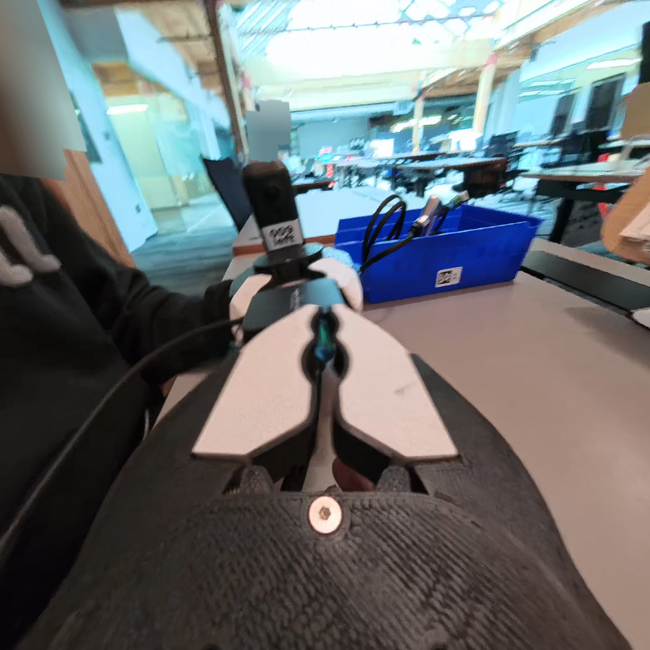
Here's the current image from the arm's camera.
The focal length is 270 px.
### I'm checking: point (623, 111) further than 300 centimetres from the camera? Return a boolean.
False

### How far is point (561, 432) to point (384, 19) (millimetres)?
6845

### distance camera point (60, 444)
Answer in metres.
0.212

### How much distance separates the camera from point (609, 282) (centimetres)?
43.9

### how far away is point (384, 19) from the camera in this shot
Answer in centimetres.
458.4

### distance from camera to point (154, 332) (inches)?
12.9

